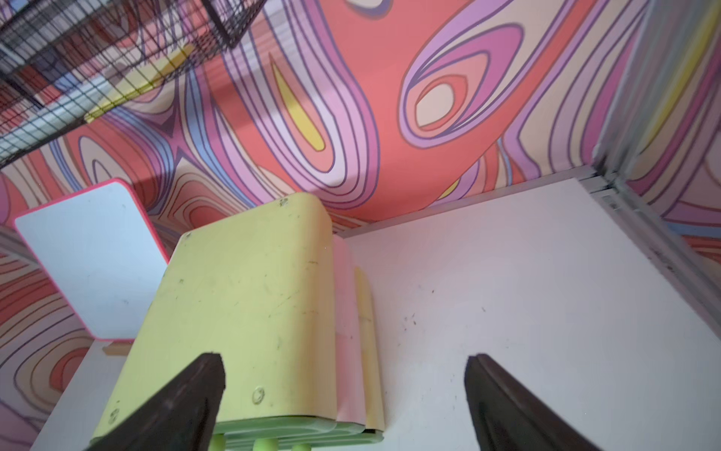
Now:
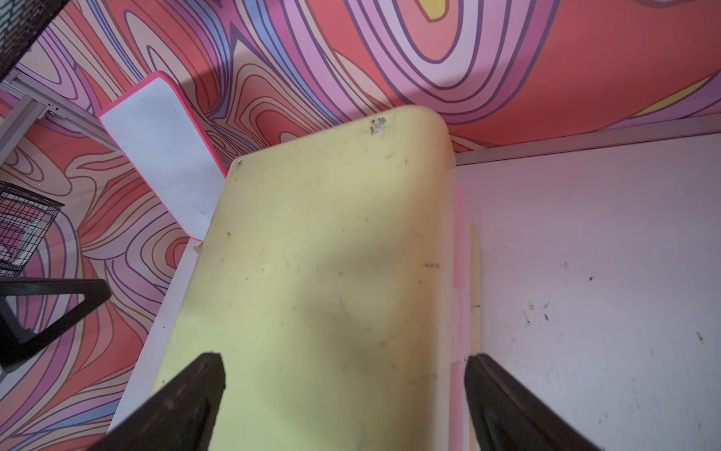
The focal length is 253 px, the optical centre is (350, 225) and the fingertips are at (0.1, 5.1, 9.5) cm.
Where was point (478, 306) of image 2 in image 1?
[369, 320]
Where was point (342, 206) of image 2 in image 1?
[266, 244]
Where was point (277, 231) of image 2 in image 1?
[223, 268]
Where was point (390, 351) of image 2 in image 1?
[292, 300]
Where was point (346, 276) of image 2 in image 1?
[269, 275]
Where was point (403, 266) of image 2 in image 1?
[298, 263]
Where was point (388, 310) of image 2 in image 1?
[290, 283]
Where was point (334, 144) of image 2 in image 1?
[259, 214]
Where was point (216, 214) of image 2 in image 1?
[167, 272]
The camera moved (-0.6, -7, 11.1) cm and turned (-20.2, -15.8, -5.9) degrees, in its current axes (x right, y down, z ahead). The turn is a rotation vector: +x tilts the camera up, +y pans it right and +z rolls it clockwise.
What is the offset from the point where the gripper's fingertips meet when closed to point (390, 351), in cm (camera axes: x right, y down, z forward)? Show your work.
Match in image 1: (292, 300)
Lens distortion: small
With the camera's turn undone = (292, 300) rotated by (20.2, 15.8, 5.9) degrees = (362, 205)
Disparity in y = 205 − 351 = -146 px
Pixels from centre = 205 − 225 = -20 px
Depth = (focal length × move down − pixels from centre × move ahead) / disparity = (253 × (-7) − (-20) × 11.1) / (-146) = (-1771 − (-222)) / (-146) = -1549 / (-146) = 10.6 cm
Right of the camera ≈ 1.7 cm
Down from the camera ≈ 5.0 cm
From the fingertips = (right, down, depth) − fingertips = (1.7, 5.0, 10.6) − (0.1, 5.1, 9.5) = (1.6, -0.1, 1.1) cm
Between the fingers? maybe
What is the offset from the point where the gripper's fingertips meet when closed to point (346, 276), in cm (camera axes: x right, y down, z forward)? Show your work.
Match in image 1: (269, 275)
Lens distortion: small
With the camera's turn undone = (269, 275) rotated by (20.2, 15.8, 5.9) degrees = (342, 180)
Disparity in y = 180 − 276 = -96 px
Pixels from centre = 180 − 225 = -45 px
Depth = (focal length × move down − pixels from centre × move ahead) / disparity = (253 × (-7) − (-45) × 11.1) / (-96) = (-1771 − (-499.5)) / (-96) = -1271.5 / (-96) = 13.2 cm
Right of the camera ≈ -0.2 cm
Down from the camera ≈ 2.5 cm
From the fingertips = (right, down, depth) − fingertips = (-0.2, 2.5, 13.2) − (0.1, 5.1, 9.5) = (-0.3, -2.6, 3.7) cm
Between the fingers? no
